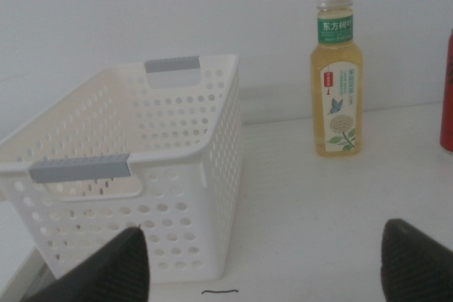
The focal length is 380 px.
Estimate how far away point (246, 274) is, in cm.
34.7
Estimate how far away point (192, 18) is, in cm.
55.2
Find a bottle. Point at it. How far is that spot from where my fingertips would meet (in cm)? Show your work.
Where the fingertips would meet: at (265, 252), depth ≈ 11.9 cm
Bottle: at (336, 55), depth ≈ 43.0 cm
Forward = object depth − fingertip depth = 43.0 − 11.9 = 31.1 cm
Right of the fingertips ≈ 8.9 cm
Down from the fingertips ≈ -14.0 cm
Straight-line distance = √(forward² + right² + down²) = √(31.1² + 8.9² + (-14.0)²) = 35.2 cm
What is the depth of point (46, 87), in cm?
60.5
